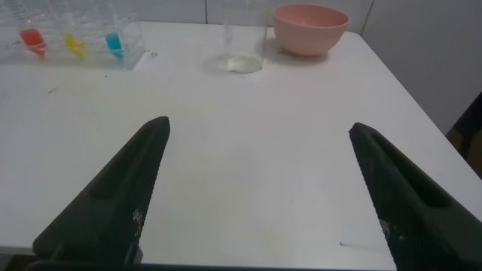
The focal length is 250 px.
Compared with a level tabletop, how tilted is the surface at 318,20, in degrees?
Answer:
67
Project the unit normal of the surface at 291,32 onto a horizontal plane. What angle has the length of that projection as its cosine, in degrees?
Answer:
18
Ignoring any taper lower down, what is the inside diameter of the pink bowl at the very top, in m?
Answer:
0.142
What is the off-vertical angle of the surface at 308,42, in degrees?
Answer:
20
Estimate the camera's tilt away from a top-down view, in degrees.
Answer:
48
